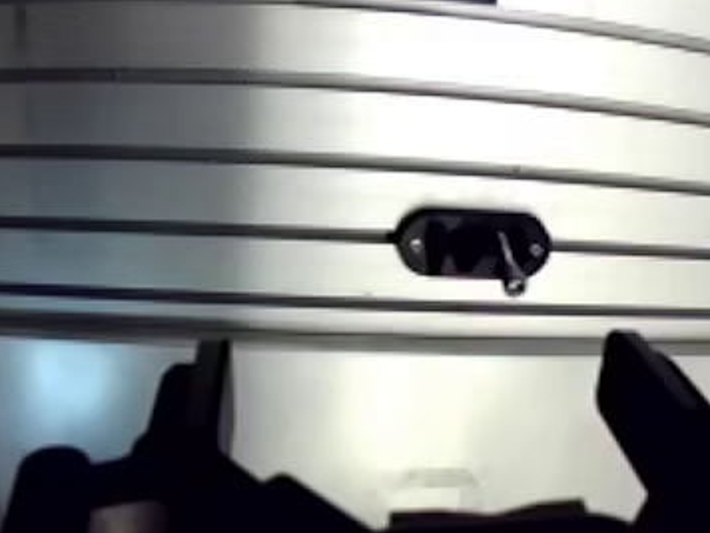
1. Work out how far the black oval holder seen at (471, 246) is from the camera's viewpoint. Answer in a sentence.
The camera is separated from the black oval holder seen at (471, 246) by 0.492 m.
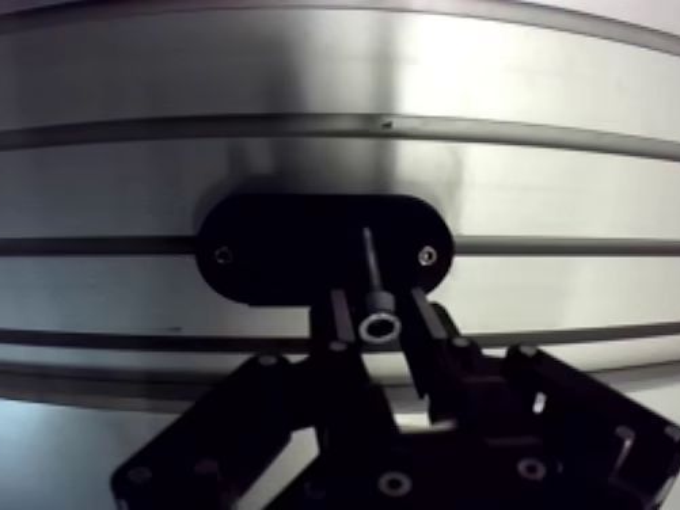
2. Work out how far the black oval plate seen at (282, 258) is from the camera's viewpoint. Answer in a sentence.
The camera is separated from the black oval plate seen at (282, 258) by 0.203 m.
